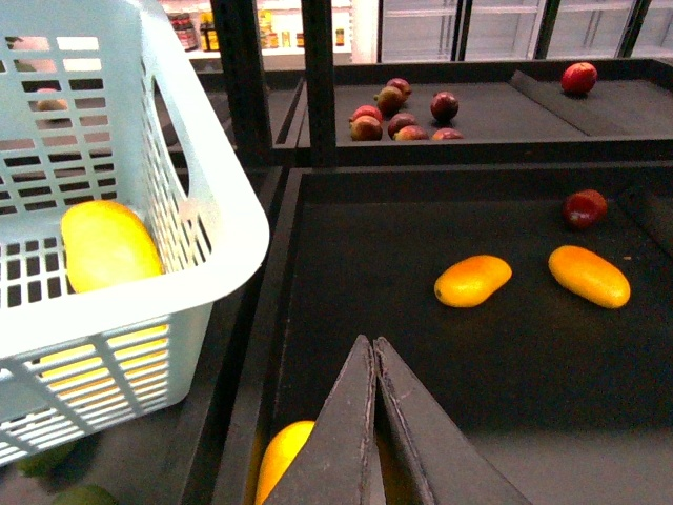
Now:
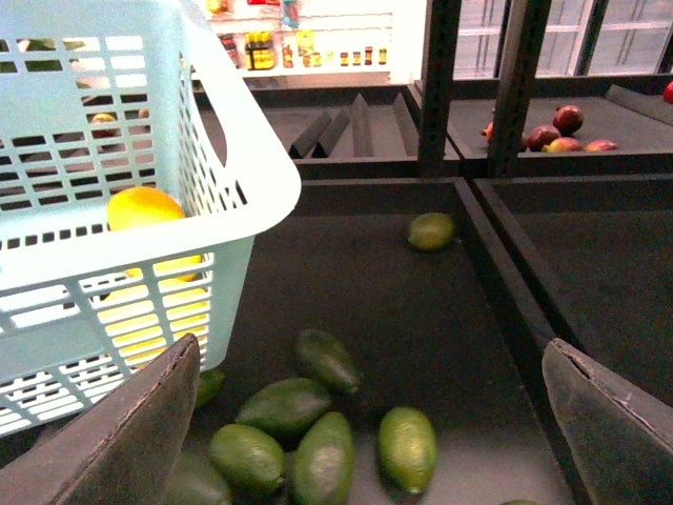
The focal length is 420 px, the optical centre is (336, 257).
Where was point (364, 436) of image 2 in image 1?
hidden
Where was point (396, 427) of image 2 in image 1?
hidden
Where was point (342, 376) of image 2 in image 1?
hidden
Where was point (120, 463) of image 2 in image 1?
on the gripper
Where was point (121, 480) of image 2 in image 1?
on the gripper
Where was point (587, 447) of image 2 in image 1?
on the gripper
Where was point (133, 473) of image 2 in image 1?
on the gripper
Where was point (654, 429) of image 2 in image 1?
on the gripper
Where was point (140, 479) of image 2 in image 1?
on the gripper
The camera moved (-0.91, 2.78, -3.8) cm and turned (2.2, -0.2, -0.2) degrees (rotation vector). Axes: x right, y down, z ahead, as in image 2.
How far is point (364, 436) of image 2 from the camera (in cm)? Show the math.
Match in image 1: hidden, so can't triangulate
Depth ~ 44.5 cm
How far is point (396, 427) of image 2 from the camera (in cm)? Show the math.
Match in image 1: hidden, so can't triangulate
Depth ~ 40.9 cm
